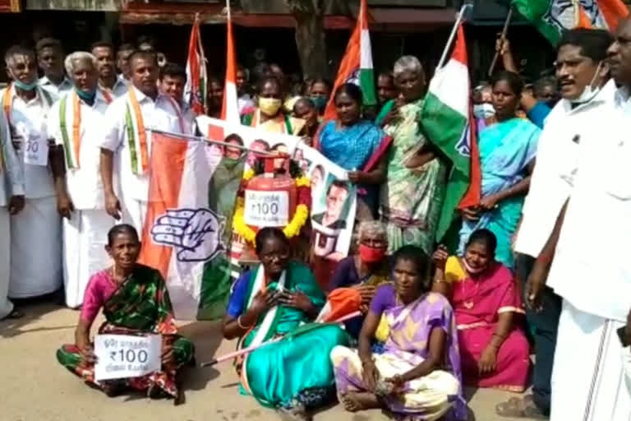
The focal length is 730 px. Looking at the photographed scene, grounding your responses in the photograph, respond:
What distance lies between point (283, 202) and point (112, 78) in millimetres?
1642

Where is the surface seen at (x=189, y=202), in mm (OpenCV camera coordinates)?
(-777, -48, 4523)

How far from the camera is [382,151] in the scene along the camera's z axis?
14.6 ft

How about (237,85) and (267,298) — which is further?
(237,85)

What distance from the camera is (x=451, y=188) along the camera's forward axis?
4473 millimetres

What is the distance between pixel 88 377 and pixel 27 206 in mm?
1658

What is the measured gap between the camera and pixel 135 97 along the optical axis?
4.68m

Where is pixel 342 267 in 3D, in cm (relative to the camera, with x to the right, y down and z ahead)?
(15, 33, 421)

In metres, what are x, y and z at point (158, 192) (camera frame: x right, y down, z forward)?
(-0.96, -0.11, 4.49)

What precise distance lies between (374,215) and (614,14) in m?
1.94

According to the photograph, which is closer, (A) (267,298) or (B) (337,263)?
(A) (267,298)

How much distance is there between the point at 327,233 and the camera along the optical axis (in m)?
4.64

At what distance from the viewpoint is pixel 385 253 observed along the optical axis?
417 cm

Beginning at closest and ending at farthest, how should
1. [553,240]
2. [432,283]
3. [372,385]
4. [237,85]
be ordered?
1. [553,240]
2. [372,385]
3. [432,283]
4. [237,85]

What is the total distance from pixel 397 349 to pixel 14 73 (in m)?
3.06

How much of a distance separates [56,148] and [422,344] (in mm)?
2836

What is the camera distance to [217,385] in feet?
13.1

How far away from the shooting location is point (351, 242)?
460 cm

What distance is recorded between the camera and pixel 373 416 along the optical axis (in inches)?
143

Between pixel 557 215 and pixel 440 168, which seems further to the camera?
pixel 440 168

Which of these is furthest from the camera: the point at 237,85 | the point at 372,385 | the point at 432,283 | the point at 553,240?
the point at 237,85

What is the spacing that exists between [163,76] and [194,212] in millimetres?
1030

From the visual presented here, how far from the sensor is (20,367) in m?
4.19
